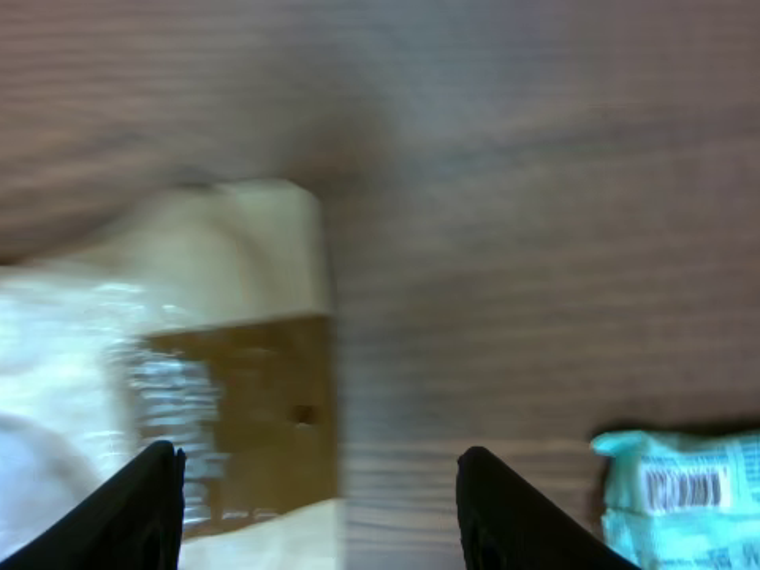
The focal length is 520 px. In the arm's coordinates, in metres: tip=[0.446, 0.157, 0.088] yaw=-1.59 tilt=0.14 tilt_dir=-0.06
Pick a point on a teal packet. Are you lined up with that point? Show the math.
Teal packet: at (722, 504)
Where the gripper would land: (332, 310)
Offset right in the picture: about 0.134 m
Offset up in the picture: about -0.061 m
Picture right, in the arm's axes = (cos(yaw), sin(yaw)) = (cos(-1.59), sin(-1.59)) = (-0.019, -1.000)
Picture up, in the arm's axes = (-sin(yaw), cos(yaw)) = (1.000, -0.019)
Move = offset right * picture right + offset up * picture up = 0.134 * (-0.019, -1.000) + (-0.061) * (1.000, -0.019) = (-0.064, -0.133) m
New position = tip + move = (0.446, 0.157) + (-0.064, -0.133) = (0.382, 0.024) m
Length of the move = sqrt((-0.064)^2 + (-0.133)^2) = 0.148 m
Lined up (within 0.02 m)? 0.148 >= 0.02, so no
